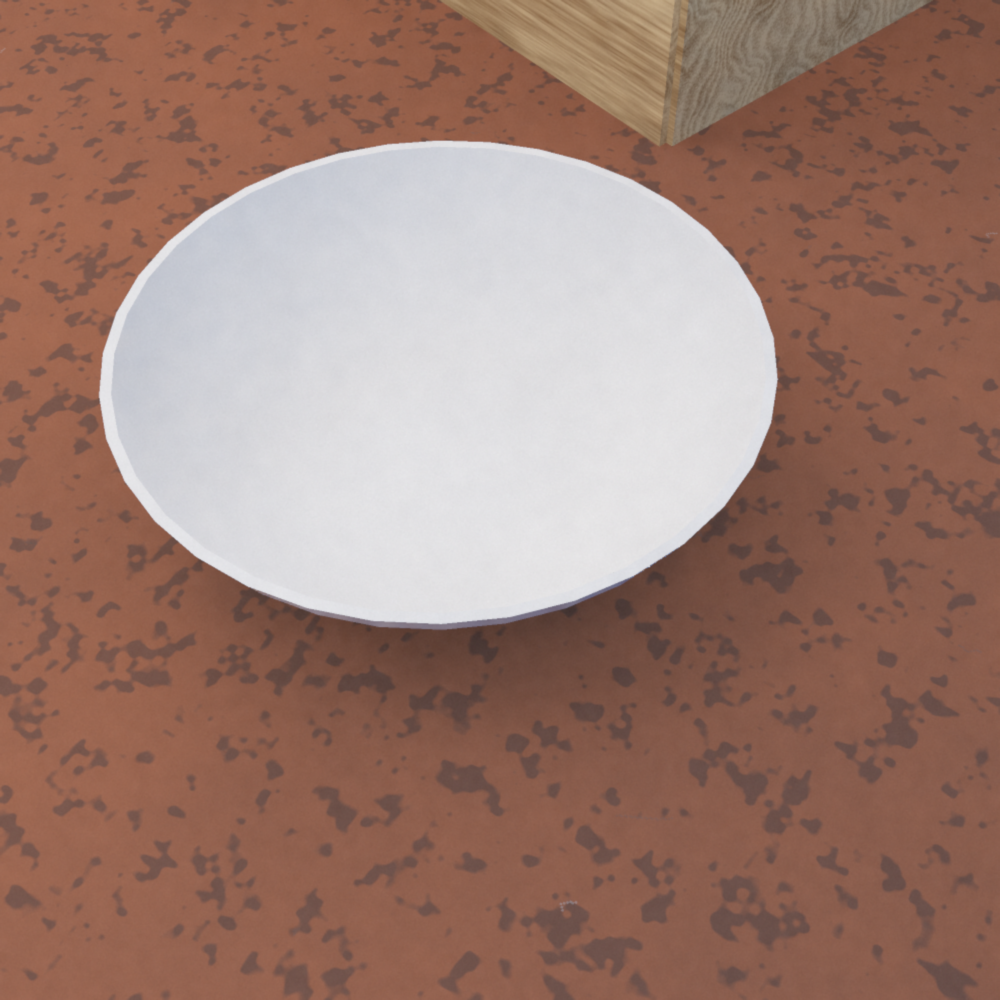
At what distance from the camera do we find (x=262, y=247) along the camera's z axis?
0.424 metres

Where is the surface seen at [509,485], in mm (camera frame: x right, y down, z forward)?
(3, -4, 396)

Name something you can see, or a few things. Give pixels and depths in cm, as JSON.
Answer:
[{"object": "bowl", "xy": [438, 383], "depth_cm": 42.1}]

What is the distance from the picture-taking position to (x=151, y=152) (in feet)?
1.640

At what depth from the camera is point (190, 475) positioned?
0.377 metres

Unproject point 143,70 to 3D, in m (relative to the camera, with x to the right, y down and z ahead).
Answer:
(-0.136, -0.164, 0.532)

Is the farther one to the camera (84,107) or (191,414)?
(84,107)

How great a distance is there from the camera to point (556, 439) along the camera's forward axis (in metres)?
0.407

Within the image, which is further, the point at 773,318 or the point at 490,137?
the point at 490,137

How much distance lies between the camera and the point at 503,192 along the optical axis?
1.432 ft

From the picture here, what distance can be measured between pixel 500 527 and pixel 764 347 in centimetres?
8.7

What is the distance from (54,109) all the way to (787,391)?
29.1cm

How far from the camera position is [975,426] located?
0.415 metres

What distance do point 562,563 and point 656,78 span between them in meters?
0.202

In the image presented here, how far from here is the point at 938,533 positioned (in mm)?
390

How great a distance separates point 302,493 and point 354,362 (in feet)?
0.175

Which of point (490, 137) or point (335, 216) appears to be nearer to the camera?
point (335, 216)

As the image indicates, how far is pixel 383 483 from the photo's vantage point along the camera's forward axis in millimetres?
396
